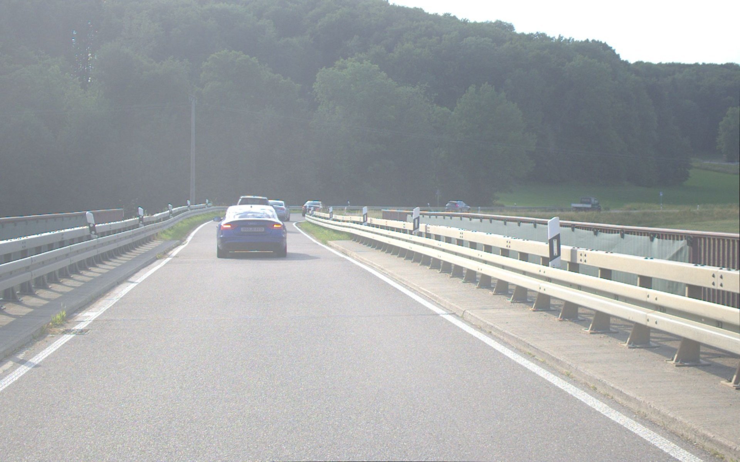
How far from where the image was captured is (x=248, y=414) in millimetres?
8734

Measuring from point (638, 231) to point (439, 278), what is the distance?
5.32 metres

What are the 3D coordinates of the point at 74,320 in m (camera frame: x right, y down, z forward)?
(-3.40, 1.09, 15.30)

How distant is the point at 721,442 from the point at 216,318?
28.7 feet

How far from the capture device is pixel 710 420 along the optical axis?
7883 mm

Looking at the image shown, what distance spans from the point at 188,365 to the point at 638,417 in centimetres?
425

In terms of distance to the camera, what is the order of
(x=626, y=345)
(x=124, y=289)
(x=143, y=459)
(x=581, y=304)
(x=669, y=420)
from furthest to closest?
(x=124, y=289)
(x=581, y=304)
(x=626, y=345)
(x=669, y=420)
(x=143, y=459)

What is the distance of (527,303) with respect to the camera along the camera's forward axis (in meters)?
15.9

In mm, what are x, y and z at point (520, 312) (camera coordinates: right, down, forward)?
(1721, 967, 14825)

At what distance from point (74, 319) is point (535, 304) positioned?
5497 millimetres

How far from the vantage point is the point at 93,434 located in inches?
319

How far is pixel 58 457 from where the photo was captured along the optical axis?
744cm

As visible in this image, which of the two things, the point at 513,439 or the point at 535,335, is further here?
the point at 535,335

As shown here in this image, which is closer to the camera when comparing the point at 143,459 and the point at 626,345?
the point at 143,459

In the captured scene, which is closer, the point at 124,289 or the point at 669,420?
the point at 669,420

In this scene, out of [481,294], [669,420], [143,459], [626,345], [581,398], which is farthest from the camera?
[481,294]

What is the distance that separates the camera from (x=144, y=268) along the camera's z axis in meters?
25.5

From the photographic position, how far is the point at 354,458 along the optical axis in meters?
7.34

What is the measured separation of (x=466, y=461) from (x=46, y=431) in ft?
8.82

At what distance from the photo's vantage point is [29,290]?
1794 centimetres

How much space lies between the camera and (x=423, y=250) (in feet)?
96.1

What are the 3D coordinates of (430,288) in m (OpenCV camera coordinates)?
(0.95, 0.92, 19.83)

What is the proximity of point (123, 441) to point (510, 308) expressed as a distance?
814cm
